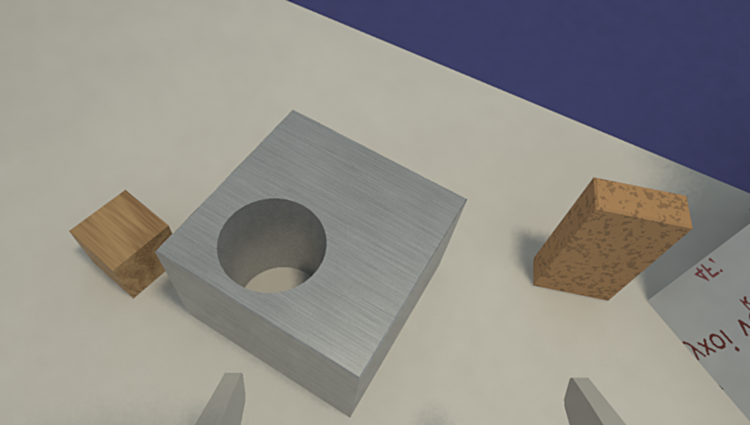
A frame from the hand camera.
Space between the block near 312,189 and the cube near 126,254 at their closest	2.0 cm
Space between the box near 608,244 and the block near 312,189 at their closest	4.4 cm
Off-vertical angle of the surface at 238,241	0°
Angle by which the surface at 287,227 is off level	90°
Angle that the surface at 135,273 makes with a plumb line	0°
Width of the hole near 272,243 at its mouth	3.7 cm
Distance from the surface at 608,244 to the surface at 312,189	11.7 cm
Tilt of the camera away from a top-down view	33°
